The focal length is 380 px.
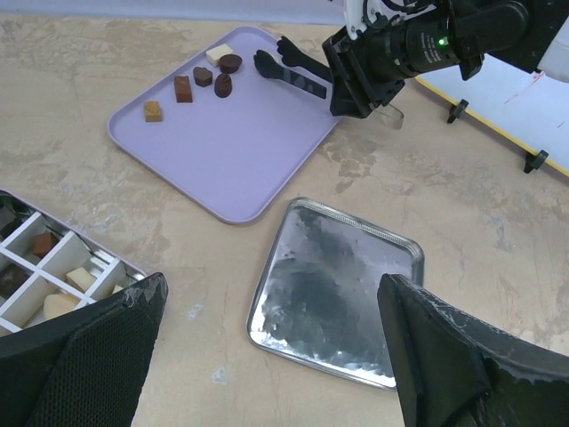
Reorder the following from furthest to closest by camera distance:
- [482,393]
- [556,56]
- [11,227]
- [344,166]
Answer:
[344,166] > [11,227] > [556,56] > [482,393]

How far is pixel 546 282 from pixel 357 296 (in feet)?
0.945

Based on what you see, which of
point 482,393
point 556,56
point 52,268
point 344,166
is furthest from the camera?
point 344,166

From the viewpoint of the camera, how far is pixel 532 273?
51.1 cm

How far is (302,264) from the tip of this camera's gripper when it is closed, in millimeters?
294

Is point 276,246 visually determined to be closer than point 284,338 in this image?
No

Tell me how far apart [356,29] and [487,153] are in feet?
1.097

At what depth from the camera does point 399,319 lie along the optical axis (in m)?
0.126

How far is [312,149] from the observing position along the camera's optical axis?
524mm

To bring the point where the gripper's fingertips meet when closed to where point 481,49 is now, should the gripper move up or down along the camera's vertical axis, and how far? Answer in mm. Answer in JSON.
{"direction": "up", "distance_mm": 165}

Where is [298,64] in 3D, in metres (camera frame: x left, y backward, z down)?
(-0.020, -0.545, -0.212)

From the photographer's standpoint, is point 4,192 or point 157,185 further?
point 157,185

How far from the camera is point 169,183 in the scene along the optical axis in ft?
1.489

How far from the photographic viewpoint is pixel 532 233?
0.547 m

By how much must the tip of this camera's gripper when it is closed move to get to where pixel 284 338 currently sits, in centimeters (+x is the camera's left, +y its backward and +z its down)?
(-0.2, -24.9, 10.4)

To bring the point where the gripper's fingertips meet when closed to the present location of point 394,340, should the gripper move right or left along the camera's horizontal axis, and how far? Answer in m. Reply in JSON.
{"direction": "right", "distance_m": 0.039}

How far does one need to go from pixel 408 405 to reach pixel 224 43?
0.586m

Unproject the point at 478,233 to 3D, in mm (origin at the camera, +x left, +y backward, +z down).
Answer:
(-274, -525, 28)

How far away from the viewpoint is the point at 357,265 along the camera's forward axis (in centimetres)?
45.5

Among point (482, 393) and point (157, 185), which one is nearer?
point (482, 393)

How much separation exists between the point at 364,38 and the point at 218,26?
29.4 cm

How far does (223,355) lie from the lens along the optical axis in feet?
1.250

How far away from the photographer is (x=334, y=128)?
56.0 centimetres

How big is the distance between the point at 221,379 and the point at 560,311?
1.471 feet

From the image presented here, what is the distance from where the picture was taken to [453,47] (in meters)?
0.342

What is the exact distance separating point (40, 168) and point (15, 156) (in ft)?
0.101

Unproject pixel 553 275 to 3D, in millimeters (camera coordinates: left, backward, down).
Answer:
(-379, -517, 87)
